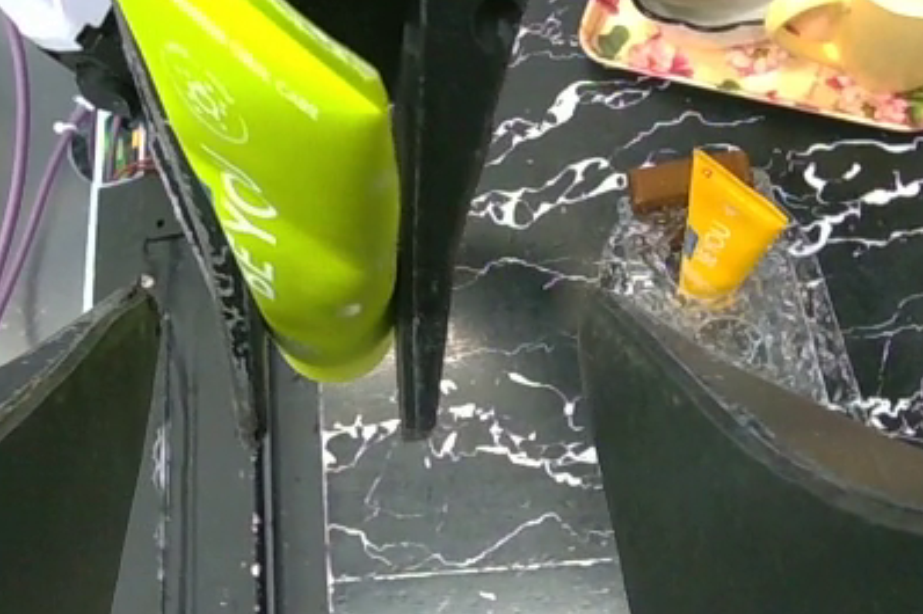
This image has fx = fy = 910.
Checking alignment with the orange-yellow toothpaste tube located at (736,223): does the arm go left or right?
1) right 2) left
1
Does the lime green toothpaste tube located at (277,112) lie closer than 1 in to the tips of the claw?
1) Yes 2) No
2
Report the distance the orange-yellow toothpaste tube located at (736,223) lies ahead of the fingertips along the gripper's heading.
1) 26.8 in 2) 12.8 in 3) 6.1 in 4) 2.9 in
3
